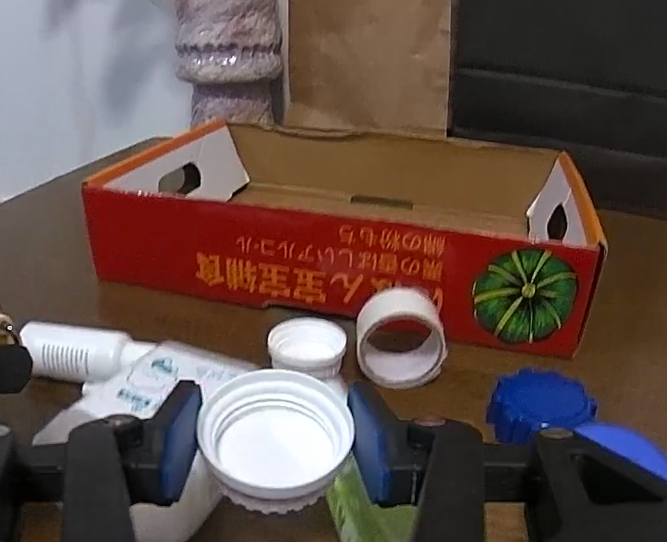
How far does the spot at pixel (134, 214) lie from the point of view of this shot? Answer: 36.4cm
Is the spot at pixel (602, 14) located more distant from the camera compared to the spot at pixel (36, 174)? True or false? Answer: False
How far is the spot at pixel (489, 465) away from the spot at pixel (602, 14)? Answer: 57.4cm
camera-to-spot at pixel (569, 64) minus camera-to-spot at pixel (489, 465)? Answer: 45.4cm
